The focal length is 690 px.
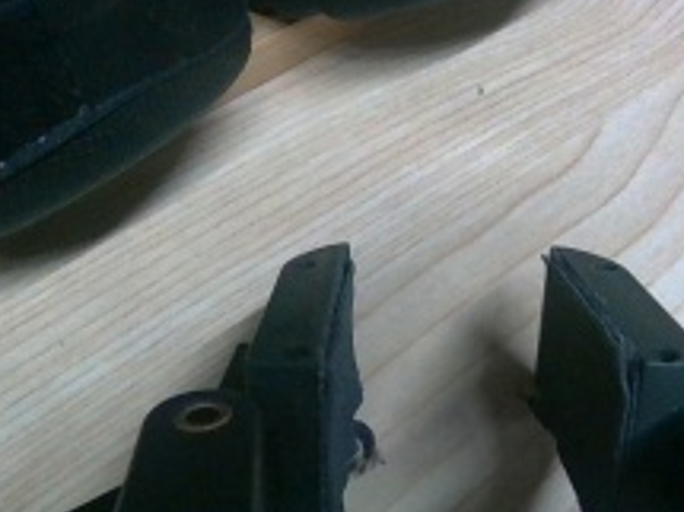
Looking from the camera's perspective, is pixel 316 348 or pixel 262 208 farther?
pixel 262 208

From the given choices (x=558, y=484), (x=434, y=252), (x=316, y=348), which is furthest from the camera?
(x=434, y=252)

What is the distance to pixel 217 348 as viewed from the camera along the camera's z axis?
112mm

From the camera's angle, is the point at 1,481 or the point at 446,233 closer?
the point at 1,481

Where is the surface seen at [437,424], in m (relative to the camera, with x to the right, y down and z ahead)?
(0.015, 0.026, 0.103)

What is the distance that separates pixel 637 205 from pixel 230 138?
0.077 metres

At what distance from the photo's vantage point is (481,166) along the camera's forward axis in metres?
0.129

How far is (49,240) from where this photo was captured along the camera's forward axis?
0.123 metres

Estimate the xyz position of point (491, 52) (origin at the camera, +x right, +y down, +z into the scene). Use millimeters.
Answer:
(32, -43, 146)

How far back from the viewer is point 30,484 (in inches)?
3.97

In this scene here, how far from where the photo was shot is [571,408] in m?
0.082

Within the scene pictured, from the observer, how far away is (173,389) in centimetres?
10.8

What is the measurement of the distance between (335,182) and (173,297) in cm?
3.6

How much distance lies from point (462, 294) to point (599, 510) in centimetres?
4.7

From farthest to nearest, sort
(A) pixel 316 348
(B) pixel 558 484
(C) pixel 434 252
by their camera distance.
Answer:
(C) pixel 434 252 > (B) pixel 558 484 > (A) pixel 316 348

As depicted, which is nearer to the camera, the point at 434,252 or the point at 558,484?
the point at 558,484

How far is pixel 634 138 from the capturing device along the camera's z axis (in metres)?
0.132

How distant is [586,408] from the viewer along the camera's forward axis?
3.06 inches

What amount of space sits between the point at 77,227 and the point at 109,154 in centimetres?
2.9

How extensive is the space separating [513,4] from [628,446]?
11.3 centimetres

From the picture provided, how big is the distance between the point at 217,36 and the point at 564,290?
0.216 feet

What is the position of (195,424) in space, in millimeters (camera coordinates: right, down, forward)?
(-15, 17, 71)

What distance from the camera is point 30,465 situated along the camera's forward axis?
0.336ft
